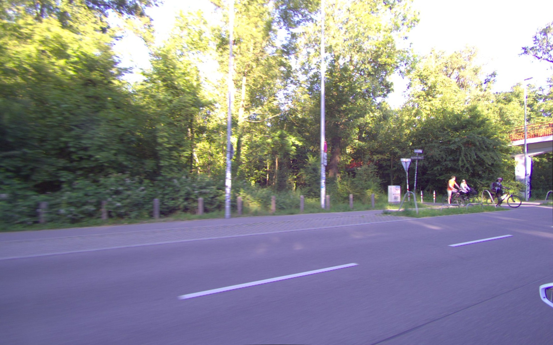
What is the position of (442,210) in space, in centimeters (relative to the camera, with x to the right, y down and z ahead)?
(723, 150, 1249)

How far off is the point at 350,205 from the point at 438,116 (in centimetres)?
2230

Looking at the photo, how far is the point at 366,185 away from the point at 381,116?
730 centimetres

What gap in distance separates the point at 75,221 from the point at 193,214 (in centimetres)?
365

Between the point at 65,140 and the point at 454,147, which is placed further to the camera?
the point at 454,147

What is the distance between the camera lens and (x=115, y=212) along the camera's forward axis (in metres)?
9.79

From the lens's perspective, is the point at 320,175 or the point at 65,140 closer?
the point at 65,140

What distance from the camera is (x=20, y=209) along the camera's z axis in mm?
8373

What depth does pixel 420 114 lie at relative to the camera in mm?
27518

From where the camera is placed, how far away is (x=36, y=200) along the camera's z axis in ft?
30.5

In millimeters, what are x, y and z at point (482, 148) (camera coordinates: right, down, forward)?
(16264, -1975, 22633)

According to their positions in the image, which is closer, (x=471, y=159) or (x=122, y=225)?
(x=122, y=225)

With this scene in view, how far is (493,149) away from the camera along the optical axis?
75.6 ft

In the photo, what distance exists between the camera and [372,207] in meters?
15.5

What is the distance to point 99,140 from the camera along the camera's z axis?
11.0 meters

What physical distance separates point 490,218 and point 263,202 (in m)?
9.11

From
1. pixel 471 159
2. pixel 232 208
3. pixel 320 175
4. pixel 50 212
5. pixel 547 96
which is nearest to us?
pixel 50 212

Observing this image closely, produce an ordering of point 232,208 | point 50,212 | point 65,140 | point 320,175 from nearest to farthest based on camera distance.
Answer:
point 50,212 → point 65,140 → point 232,208 → point 320,175

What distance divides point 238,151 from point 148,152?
15.0ft

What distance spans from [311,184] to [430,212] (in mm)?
6532

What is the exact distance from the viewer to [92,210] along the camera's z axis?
9437 mm

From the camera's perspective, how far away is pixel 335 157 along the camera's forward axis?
26.0 metres

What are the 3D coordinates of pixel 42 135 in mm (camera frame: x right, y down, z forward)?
(-8784, -1387, 10557)
